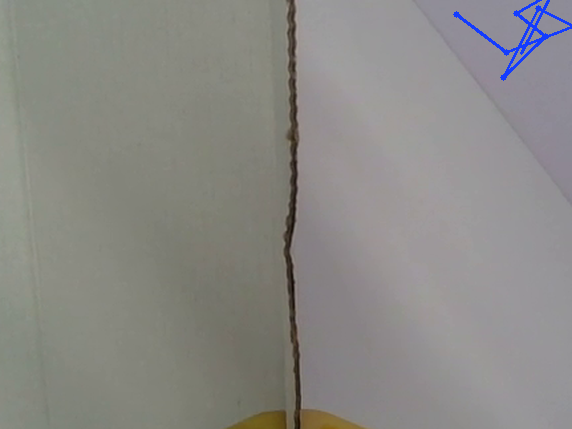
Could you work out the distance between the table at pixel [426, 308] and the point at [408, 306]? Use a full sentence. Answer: The distance separating the table at pixel [426, 308] and the point at [408, 306] is roughly 1.7 cm.
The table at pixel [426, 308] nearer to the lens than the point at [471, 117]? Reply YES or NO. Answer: YES.
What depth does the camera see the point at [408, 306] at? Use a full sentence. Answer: The estimated depth of the point at [408, 306] from the camera is 32.7 cm.
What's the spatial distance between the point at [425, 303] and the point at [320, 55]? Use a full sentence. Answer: In the real scene, the point at [425, 303] and the point at [320, 55] are separated by 19.3 cm, point to point.
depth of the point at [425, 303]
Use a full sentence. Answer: In camera coordinates, the point at [425, 303] has a depth of 33.6 cm.
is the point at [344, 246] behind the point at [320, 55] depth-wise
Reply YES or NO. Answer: NO.
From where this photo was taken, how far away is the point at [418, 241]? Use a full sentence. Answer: The point at [418, 241] lies at roughly 35.9 cm from the camera.
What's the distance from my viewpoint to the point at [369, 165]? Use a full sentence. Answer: As far as I can tell, the point at [369, 165] is 36.4 cm from the camera.
